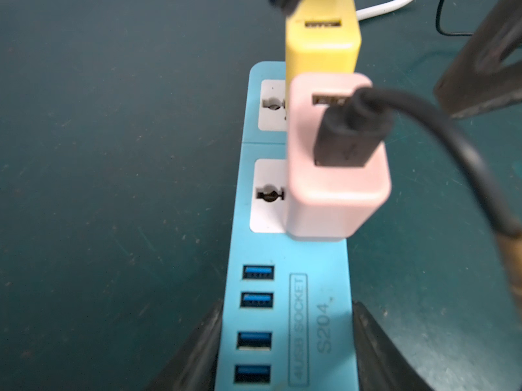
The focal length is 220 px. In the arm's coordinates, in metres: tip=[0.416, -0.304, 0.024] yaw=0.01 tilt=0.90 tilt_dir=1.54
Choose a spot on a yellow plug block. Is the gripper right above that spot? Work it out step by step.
Yellow plug block: pixel (322, 44)
Spot straight below the gripper: (288, 315)
Gap right in the image: about 0.009 m
Gap up in the image: about 0.076 m
Image right, in the arm's axes = (cos(yaw), sin(yaw)) = (cos(0.01), sin(0.01)) = (1.000, 0.010)
Image up, in the arm's axes = (-sin(yaw), cos(yaw)) = (-0.010, 1.000)
Move = gap right * image right + gap up * image up = 0.009 * (1.000, 0.010) + 0.076 * (-0.010, 1.000) = (0.008, 0.076) m
Target = tip + move = (0.416, -0.304) + (0.008, 0.076) = (0.424, -0.228) m
Distance to move = sqrt(0.008^2 + 0.076^2) = 0.076 m
Lined up (within 0.02 m)? 0.076 >= 0.02, so no
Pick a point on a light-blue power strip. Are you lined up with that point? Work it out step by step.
Light-blue power strip: pixel (307, 359)
Spot straight below the gripper: (288, 315)
Gap right in the image: about 0.006 m
Gap up in the image: about -0.012 m
Image right, in the arm's axes = (cos(yaw), sin(yaw)) = (cos(0.01), sin(0.01)) = (1.000, 0.010)
Image up, in the arm's axes = (-sin(yaw), cos(yaw)) = (-0.010, 1.000)
Move = gap right * image right + gap up * image up = 0.006 * (1.000, 0.010) + (-0.012) * (-0.010, 1.000) = (0.006, -0.012) m
Target = tip + move = (0.416, -0.304) + (0.006, -0.012) = (0.422, -0.316) m
Distance to move = sqrt(0.006^2 + (-0.012)^2) = 0.013 m
Lined up (within 0.02 m)? 0.013 < 0.02, so yes
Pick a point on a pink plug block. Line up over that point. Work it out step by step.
Pink plug block: pixel (333, 198)
Spot straight below the gripper: (288, 315)
Gap right in the image: about 0.009 m
Gap up in the image: about 0.029 m
Image right, in the arm's axes = (cos(yaw), sin(yaw)) = (cos(0.01), sin(0.01)) = (1.000, 0.010)
Image up, in the arm's axes = (-sin(yaw), cos(yaw)) = (-0.010, 1.000)
Move = gap right * image right + gap up * image up = 0.009 * (1.000, 0.010) + 0.029 * (-0.010, 1.000) = (0.009, 0.029) m
Target = tip + move = (0.416, -0.304) + (0.009, 0.029) = (0.425, -0.275) m
Distance to move = sqrt(0.009^2 + 0.029^2) = 0.030 m
Lined up before the move (within 0.02 m)? 0.030 >= 0.02, so no
